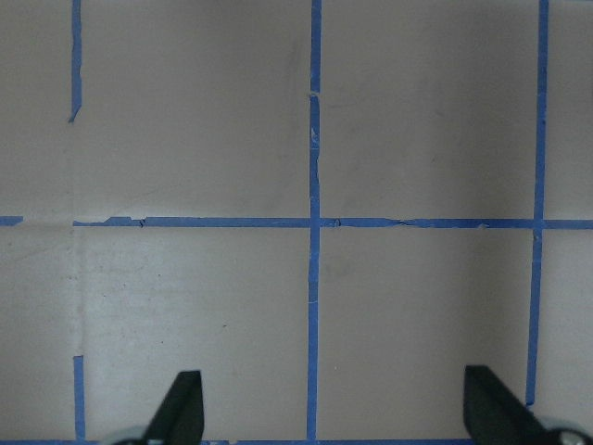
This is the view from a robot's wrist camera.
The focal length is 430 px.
Measured from the camera, point (7, 380) is 0.452 m away.
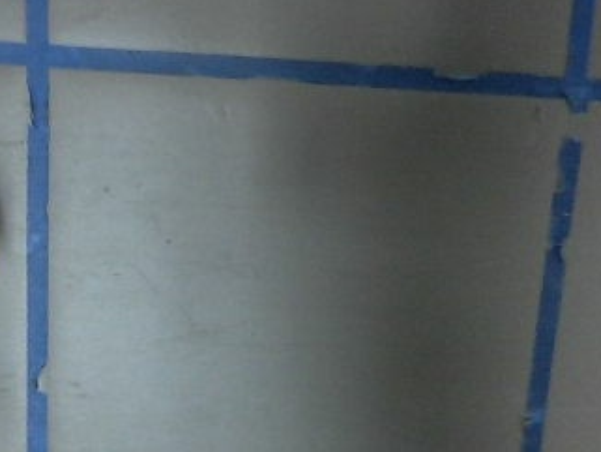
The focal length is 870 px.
Measured from the camera, point (249, 374) is 0.416 m away.
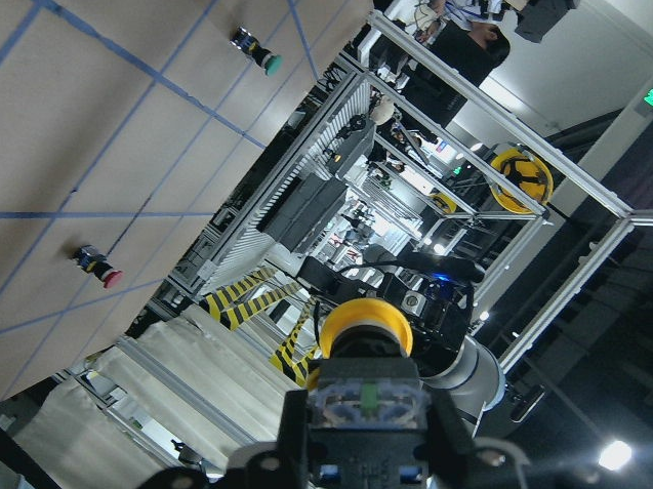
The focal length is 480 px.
Measured from the camera, point (121, 321) is 1.318 m away.
